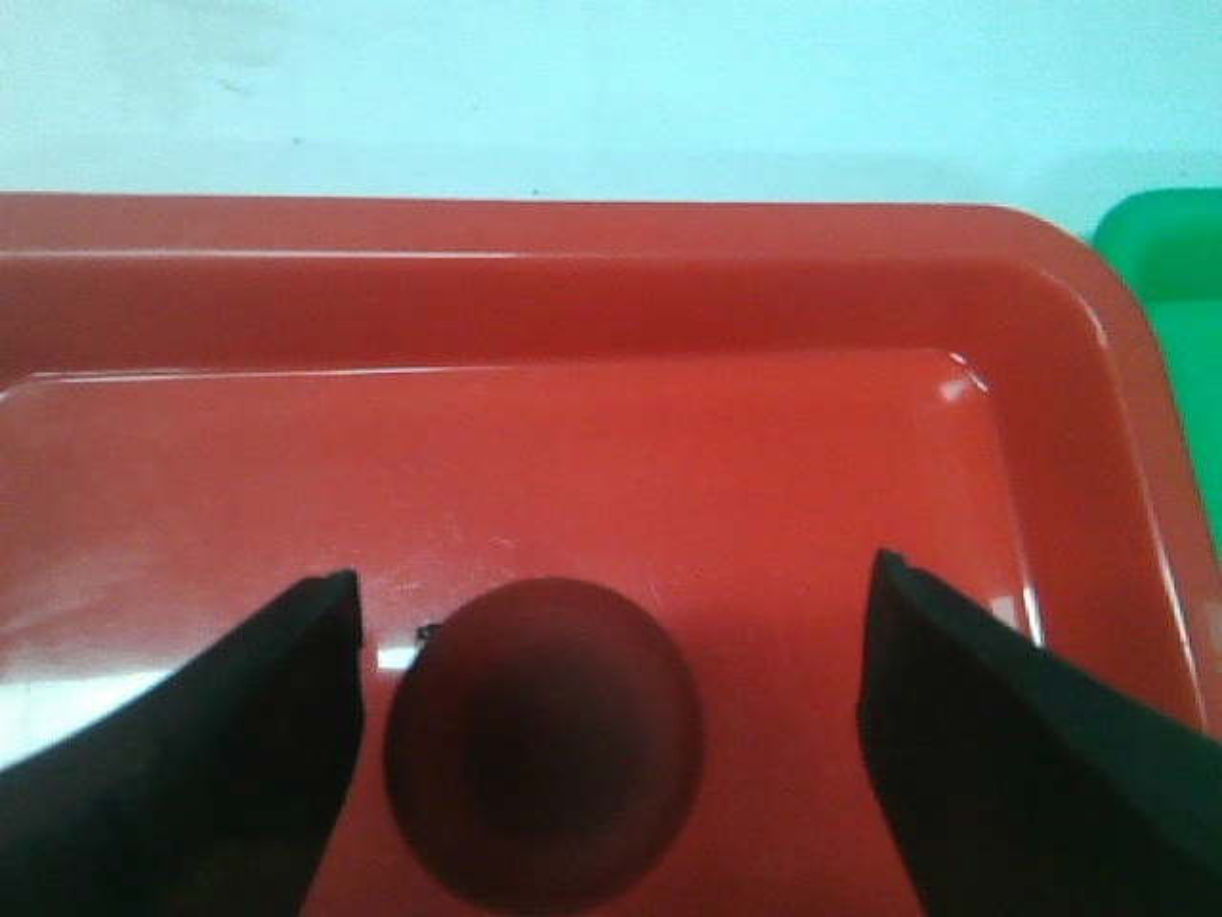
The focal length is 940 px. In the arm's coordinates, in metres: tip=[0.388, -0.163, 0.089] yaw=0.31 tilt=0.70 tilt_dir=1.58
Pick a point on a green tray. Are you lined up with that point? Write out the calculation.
Green tray: pixel (1159, 237)
Going straight down, the gripper lands at: (567, 691)
Gap right in the image ≈ 0.141 m
Gap up in the image ≈ 0.107 m
Image right, in the arm's axes = (cos(yaw), sin(yaw)) = (cos(0.31), sin(0.31)) = (0.952, 0.305)
Image up, in the arm's axes = (-sin(yaw), cos(yaw)) = (-0.305, 0.952)
Move = gap right × image right + gap up × image up = 0.141 × (0.952, 0.305) + 0.107 × (-0.305, 0.952) = (0.102, 0.145) m
Target = tip + move = (0.388, -0.163) + (0.102, 0.145) = (0.490, -0.018) m
Length of the move = √(0.102² + 0.145²) = 0.177 m
Lined up (within 0.02 m)? 0.177 ≥ 0.02, so no
